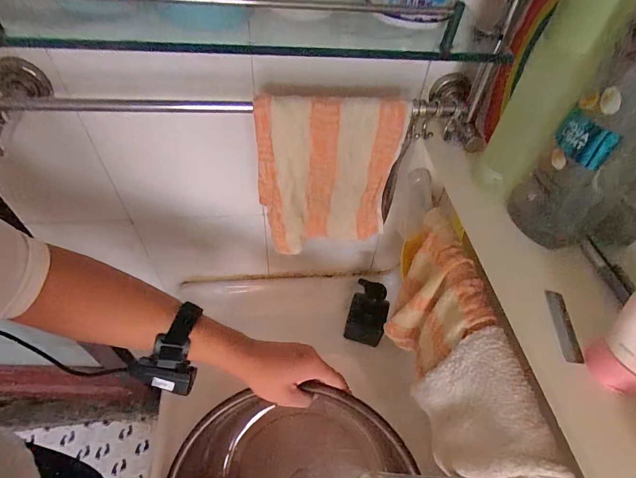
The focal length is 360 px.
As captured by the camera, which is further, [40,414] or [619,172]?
[40,414]

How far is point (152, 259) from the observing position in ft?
2.022

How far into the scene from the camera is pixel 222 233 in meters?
0.601

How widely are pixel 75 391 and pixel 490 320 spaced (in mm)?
1311

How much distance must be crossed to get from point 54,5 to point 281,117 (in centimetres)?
19.2

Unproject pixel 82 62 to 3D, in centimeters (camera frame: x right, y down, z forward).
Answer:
(-23.9, -17.8, 37.4)

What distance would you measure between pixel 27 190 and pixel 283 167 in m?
0.364

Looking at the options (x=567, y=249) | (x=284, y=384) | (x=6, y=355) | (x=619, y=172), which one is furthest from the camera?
(x=6, y=355)

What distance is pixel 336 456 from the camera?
1.720ft

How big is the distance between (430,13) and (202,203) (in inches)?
15.04

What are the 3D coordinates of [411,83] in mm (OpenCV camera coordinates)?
(110, -181, 429)

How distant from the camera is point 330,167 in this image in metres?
0.425

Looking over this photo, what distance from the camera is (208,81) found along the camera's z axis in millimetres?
409

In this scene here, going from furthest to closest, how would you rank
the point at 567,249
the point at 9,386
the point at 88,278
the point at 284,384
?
the point at 9,386, the point at 284,384, the point at 88,278, the point at 567,249

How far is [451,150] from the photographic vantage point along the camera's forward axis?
0.418 m

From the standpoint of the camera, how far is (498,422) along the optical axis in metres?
0.286

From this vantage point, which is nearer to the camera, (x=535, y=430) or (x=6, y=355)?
(x=535, y=430)

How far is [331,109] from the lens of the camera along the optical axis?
36.3cm

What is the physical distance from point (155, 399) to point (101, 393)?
0.169m

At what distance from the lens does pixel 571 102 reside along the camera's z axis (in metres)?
0.265

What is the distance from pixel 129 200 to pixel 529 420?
550 millimetres

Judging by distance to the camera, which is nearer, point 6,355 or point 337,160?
point 337,160

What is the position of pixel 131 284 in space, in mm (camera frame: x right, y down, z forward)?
(-207, 52, 396)
